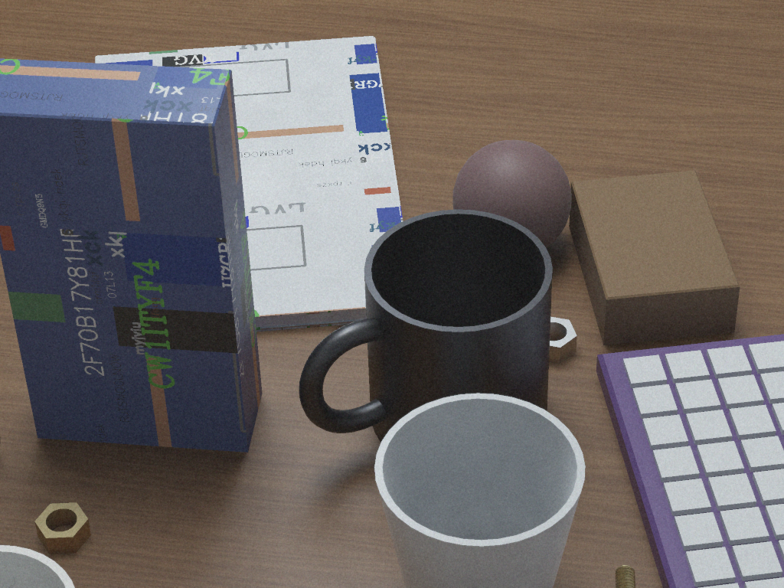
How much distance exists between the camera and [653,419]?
848 millimetres

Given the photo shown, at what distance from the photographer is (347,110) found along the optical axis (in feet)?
3.394

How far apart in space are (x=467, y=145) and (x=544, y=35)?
0.110 m

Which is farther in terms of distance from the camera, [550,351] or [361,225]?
[361,225]

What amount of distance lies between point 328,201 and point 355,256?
0.044 m

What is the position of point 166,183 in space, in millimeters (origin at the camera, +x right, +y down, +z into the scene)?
(-87, -43, 767)

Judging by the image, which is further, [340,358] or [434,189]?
[434,189]

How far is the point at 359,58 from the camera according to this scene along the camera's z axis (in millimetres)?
1070

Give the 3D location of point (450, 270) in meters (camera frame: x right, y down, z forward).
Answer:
(0.026, -0.010, 0.872)

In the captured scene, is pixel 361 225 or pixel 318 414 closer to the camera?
pixel 318 414

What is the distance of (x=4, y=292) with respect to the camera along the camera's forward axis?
94.7 centimetres

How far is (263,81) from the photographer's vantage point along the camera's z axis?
1056 mm

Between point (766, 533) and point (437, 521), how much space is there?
133mm

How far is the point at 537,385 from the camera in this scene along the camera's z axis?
0.839 m

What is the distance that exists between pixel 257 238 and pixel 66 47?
0.216 meters

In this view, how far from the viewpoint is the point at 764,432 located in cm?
84.0

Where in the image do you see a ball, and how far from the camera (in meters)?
(517, 187), 0.917 meters

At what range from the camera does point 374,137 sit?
1.017 metres
